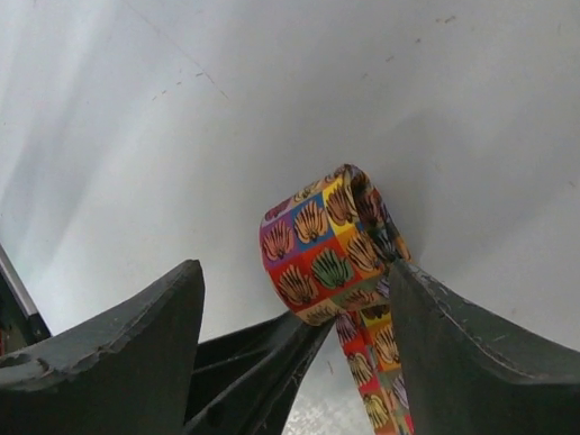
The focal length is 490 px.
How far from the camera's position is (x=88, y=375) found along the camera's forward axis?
7.1 cm

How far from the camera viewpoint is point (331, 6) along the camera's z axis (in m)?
0.242

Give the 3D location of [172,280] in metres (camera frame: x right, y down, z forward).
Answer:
(-0.030, 0.016, 0.122)

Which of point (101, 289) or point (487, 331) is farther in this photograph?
point (101, 289)

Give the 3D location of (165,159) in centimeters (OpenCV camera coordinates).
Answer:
(-8.5, -4.0, 33.1)

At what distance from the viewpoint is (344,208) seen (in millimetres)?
205

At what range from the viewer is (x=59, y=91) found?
397 mm

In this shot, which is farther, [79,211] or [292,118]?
[79,211]

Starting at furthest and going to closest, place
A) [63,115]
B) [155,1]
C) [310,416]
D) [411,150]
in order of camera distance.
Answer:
[63,115]
[155,1]
[310,416]
[411,150]

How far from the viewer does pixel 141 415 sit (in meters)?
0.092

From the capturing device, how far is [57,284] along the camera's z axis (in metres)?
0.441

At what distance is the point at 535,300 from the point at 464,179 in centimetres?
6.0

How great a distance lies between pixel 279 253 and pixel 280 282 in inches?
0.52

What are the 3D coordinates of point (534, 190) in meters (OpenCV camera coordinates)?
(0.102, -0.011, 0.199)

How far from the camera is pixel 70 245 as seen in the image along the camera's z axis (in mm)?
420

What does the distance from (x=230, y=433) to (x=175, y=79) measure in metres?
0.219

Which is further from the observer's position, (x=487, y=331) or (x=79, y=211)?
(x=79, y=211)

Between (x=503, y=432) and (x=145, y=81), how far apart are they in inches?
12.65

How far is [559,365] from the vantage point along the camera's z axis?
6.7cm

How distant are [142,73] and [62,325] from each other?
25.2cm

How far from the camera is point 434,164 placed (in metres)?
0.223

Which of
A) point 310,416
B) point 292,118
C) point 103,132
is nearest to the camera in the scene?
point 292,118

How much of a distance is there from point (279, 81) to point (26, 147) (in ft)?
0.957
